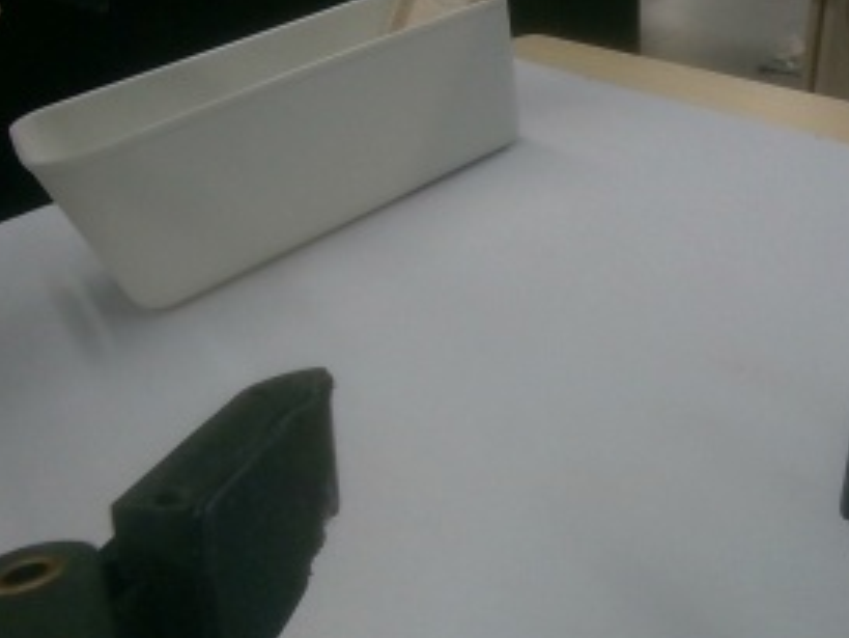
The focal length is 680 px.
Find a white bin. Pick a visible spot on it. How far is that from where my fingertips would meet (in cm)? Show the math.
Where the fingertips would meet: at (581, 400), depth ≈ 11.2 cm
White bin: at (219, 157), depth ≈ 34.4 cm
Ahead = object depth - fingertip depth = 34.4 - 11.2 = 23.2 cm
Right of the fingertips ≈ -16.6 cm
Down from the fingertips ≈ -11.1 cm
Total distance = √(ahead² + right² + down²) = √(23.2² + (-16.6)² + (-11.1)²) = 30.6 cm
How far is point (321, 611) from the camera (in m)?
0.225
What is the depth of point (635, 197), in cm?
38.6
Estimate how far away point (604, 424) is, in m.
0.267
